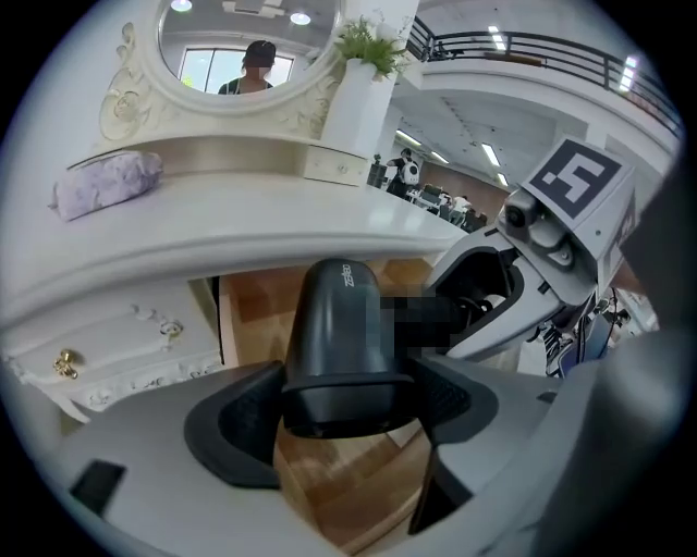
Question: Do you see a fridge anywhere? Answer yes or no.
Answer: No

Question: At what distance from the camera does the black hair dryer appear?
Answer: ~3.9 inches

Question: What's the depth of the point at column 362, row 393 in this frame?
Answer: ~2.9 inches

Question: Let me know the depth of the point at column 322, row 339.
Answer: ~3.7 inches

